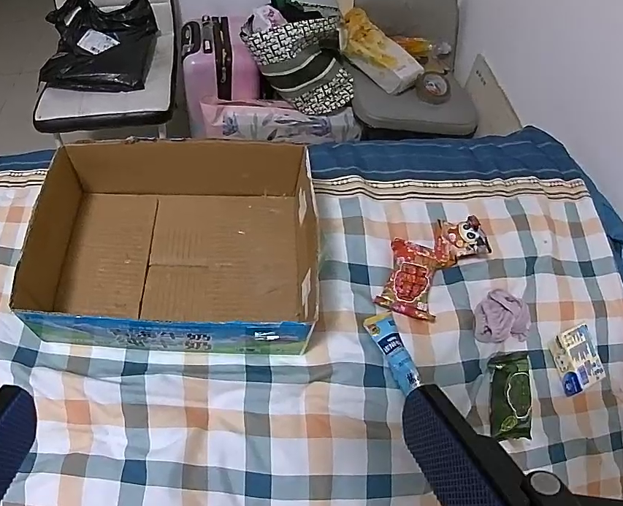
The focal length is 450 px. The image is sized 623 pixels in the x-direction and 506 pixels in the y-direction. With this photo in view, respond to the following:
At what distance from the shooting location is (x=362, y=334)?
1.861 ft

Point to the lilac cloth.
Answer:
[498, 315]

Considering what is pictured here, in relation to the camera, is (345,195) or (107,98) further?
(107,98)

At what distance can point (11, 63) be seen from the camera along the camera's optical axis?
6.102 feet

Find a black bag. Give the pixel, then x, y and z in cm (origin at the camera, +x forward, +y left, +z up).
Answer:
(105, 52), at (117.0, 60.5, 62.7)

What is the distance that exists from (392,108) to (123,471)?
1.19 meters

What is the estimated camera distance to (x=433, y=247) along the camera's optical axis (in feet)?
2.15

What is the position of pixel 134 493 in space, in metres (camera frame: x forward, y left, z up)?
(0.411, 0.181, -0.266)

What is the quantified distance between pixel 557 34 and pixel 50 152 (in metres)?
1.15

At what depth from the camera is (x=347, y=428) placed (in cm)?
50.4

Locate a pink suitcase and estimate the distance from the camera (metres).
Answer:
[218, 63], 1.221 metres

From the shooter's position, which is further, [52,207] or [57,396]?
[52,207]

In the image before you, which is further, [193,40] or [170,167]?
[193,40]

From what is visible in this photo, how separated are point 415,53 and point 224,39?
62.3 cm

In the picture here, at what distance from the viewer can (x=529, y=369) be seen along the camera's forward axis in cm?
55.1

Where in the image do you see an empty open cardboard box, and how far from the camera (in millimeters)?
[170, 250], 590 millimeters

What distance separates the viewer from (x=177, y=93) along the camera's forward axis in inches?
52.88

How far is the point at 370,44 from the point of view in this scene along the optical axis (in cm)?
127.1

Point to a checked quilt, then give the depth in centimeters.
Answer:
(214,461), 45.6 centimeters

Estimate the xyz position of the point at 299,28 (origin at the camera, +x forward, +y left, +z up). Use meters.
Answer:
(1.174, 0.011, 0.639)

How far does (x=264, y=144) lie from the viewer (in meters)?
0.57

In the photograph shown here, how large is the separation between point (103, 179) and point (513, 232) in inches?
25.01
